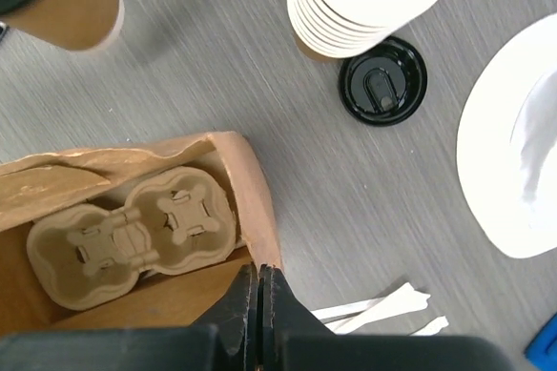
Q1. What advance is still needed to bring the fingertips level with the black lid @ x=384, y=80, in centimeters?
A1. It's 29.0 cm.

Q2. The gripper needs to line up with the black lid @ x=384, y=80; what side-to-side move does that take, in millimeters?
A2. Just about 122 mm right.

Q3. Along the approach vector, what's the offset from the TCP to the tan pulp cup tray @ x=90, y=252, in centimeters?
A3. 14.8 cm in the pointing direction.

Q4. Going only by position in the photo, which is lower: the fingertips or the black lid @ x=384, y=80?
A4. In the photo, the fingertips appear lower than the black lid @ x=384, y=80.

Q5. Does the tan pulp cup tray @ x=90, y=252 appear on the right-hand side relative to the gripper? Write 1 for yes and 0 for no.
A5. 0

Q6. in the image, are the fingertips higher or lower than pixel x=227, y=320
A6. The fingertips are higher in the image.

